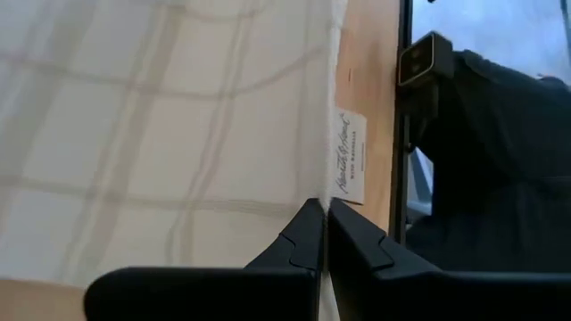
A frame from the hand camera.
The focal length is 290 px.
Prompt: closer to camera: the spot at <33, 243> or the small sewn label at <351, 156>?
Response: spot at <33, 243>

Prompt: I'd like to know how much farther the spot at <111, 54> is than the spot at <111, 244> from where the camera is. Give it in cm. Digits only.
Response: 3.3

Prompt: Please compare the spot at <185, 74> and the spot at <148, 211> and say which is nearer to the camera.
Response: spot at <148, 211>

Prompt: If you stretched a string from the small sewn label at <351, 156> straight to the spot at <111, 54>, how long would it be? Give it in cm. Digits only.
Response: 22.2

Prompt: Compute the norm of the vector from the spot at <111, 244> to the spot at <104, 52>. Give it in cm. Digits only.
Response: 14.6

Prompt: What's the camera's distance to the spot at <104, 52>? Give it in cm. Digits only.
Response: 22.2

